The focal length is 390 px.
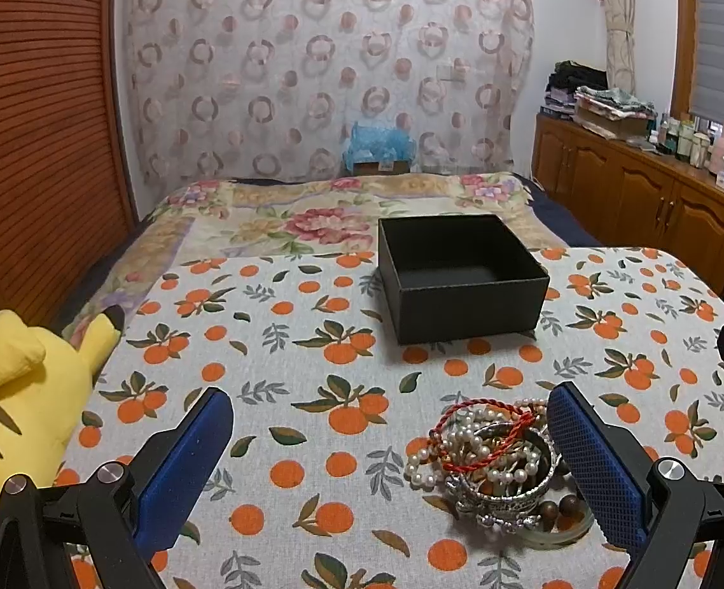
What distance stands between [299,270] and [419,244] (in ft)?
0.426

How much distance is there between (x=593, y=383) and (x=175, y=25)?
2.323 metres

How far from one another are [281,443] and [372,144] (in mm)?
2022

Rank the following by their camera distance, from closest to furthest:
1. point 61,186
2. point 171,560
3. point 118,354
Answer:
point 171,560, point 118,354, point 61,186

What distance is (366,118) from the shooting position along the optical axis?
2.023 meters

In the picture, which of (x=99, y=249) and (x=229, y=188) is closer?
(x=99, y=249)

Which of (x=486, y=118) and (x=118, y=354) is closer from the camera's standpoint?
(x=118, y=354)

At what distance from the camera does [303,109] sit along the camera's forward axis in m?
1.947

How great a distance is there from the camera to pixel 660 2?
115.3cm

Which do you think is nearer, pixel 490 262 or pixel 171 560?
pixel 171 560

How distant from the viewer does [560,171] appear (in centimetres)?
193.7

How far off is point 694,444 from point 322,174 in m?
2.173

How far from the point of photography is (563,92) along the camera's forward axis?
1812 mm

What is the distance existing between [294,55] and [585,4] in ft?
5.913

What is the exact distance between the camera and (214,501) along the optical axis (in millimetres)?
206

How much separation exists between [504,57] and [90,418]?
92.67 inches

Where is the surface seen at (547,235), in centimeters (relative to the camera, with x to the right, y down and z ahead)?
(58.6, -18.3, 113.4)

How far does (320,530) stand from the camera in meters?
0.194

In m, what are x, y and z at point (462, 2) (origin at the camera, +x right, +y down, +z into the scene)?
(0.523, -1.593, 1.655)

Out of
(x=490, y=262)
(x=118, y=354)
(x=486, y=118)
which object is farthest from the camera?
(x=486, y=118)

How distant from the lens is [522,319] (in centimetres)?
31.7

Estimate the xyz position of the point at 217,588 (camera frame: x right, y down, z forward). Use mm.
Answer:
(-82, 161, 159)

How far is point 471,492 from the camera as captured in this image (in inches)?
7.59
